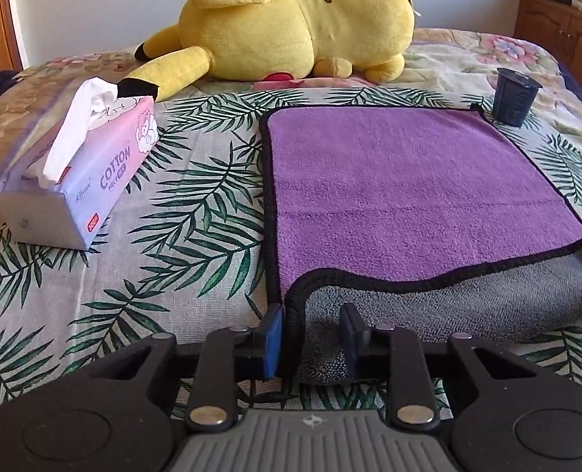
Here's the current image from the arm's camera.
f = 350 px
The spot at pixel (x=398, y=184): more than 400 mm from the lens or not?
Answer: no
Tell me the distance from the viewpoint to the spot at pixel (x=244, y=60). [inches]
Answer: 17.8 in
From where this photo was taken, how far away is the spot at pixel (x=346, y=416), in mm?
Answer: 61 mm
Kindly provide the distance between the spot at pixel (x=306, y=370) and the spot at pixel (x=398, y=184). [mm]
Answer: 182 mm
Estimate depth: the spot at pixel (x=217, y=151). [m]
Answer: 0.314 m
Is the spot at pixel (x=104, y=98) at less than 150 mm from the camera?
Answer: no
